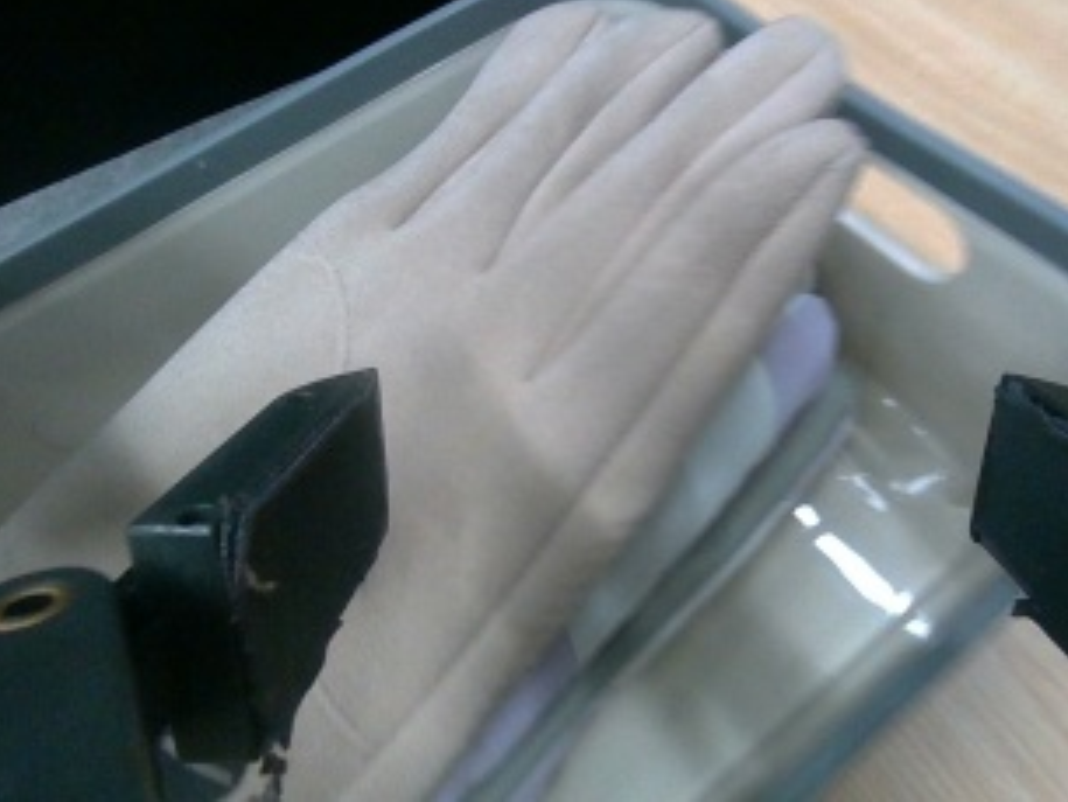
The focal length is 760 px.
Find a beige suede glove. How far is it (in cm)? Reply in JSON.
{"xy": [558, 267], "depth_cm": 13.3}
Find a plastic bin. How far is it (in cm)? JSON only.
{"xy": [793, 649], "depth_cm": 19.6}
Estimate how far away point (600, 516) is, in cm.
12.3
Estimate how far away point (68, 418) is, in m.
0.206
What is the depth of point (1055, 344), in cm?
16.4
